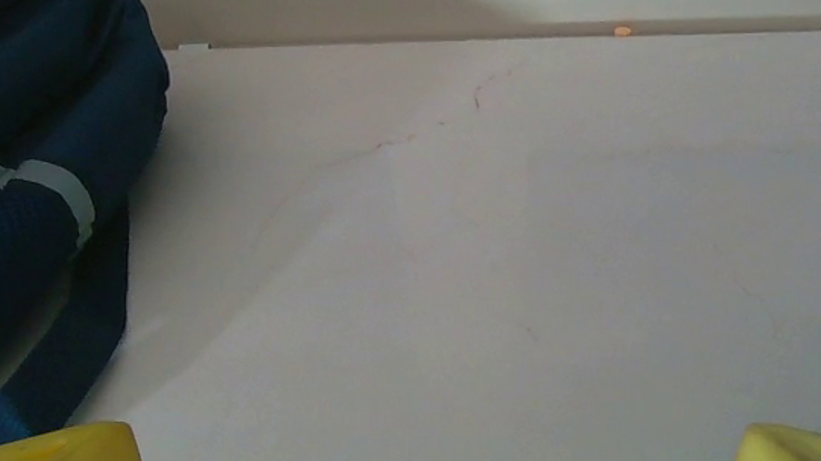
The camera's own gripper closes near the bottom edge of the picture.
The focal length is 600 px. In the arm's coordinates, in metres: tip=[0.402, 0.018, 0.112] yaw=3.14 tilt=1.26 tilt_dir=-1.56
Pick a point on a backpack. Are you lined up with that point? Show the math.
Backpack: at (56, 79)
Where the gripper would land if lowered straight down: below the image
Error right in the image ≈ -0.161 m
Error up in the image ≈ 0.184 m
Image right, in the arm's axes = (cos(yaw), sin(yaw)) = (cos(3.14), sin(3.14)) = (-1.000, 0.002)
Image up, in the arm's axes = (-sin(yaw), cos(yaw)) = (-0.002, -1.000)
Move = error right · image right + error up · image up = -0.161 · (-1.000, 0.002) + 0.184 · (-0.002, -1.000) = (0.161, -0.184) m
Goal = tip + move = (0.402, 0.018) + (0.161, -0.184) = (0.563, -0.166) m
Length of the move = √(0.161² + (-0.184)²) = 0.244 m
Lined up (within 0.02 m)? 0.244 ≥ 0.02, so no
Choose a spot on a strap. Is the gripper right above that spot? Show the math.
Strap: at (56, 375)
Where the gripper would land if lowered straight down: below the image
Error right in the image ≈ -0.140 m
Error up in the image ≈ 0.075 m
Image right, in the arm's axes = (cos(yaw), sin(yaw)) = (cos(3.14), sin(3.14)) = (-1.000, 0.002)
Image up, in the arm's axes = (-sin(yaw), cos(yaw)) = (-0.002, -1.000)
Move = error right · image right + error up · image up = -0.140 · (-1.000, 0.002) + 0.075 · (-0.002, -1.000) = (0.140, -0.075) m
Goal = tip + move = (0.402, 0.018) + (0.140, -0.075) = (0.542, -0.057) m
Length of the move = √(0.140² + (-0.075)²) = 0.159 m
Lined up (within 0.02 m)? 0.159 ≥ 0.02, so no
